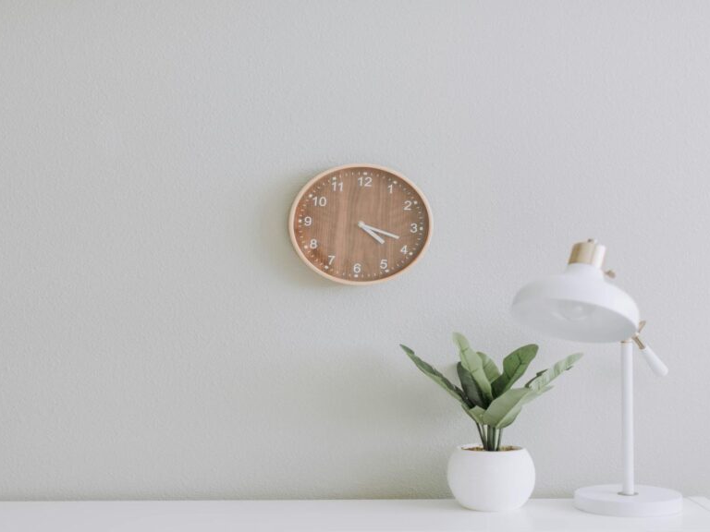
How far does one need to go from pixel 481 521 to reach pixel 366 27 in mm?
1069

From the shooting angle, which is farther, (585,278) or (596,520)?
(596,520)

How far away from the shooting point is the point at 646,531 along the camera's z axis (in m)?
1.63

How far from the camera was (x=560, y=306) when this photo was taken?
150 cm

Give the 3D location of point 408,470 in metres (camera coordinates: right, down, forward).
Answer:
(0.12, 0.44, 1.92)

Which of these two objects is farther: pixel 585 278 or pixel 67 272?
pixel 67 272

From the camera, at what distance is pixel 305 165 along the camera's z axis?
1934mm

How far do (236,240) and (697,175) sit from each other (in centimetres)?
103

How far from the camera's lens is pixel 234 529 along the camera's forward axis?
5.42ft

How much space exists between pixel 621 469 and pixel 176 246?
1.08 meters

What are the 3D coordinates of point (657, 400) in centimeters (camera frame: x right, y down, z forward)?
(67, 30, 197)

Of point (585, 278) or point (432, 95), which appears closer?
point (585, 278)

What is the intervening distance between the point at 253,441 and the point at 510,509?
0.56 metres

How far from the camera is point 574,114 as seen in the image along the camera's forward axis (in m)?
1.97

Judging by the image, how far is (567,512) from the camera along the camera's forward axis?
70.0 inches

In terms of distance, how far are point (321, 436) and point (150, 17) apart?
3.25 ft

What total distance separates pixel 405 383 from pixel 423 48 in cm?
74

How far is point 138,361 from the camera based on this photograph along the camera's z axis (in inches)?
74.8

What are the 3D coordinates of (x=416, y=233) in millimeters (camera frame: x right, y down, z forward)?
(132, -71, 1911)

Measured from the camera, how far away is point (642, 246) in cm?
197

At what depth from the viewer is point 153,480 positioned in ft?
6.22
